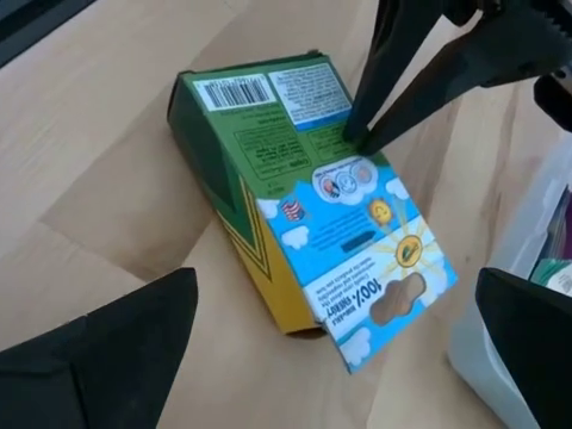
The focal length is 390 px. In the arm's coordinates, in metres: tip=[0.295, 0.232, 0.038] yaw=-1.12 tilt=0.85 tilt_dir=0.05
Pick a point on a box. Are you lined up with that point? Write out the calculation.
Box: at (349, 268)
Going straight down, the gripper lands at: (304, 296)
Error right in the picture ≈ 0.017 m
Error up in the picture ≈ 0.011 m
Picture right, in the arm's axes = (cos(yaw), sin(yaw)) = (cos(-1.12), sin(-1.12)) = (0.436, -0.900)
Picture up, in the arm's axes = (-sin(yaw), cos(yaw)) = (0.900, 0.436)
Move = error right × picture right + error up × picture up = 0.017 × (0.436, -0.900) + 0.011 × (0.900, 0.436) = (0.017, -0.011) m
Target = tip + move = (0.295, 0.232) + (0.017, -0.011) = (0.312, 0.221) m
Distance to move = √(0.017² + (-0.011)²) = 0.02025 m
Lined up (within 0.02 m)? 0.02025 ≥ 0.02, so no
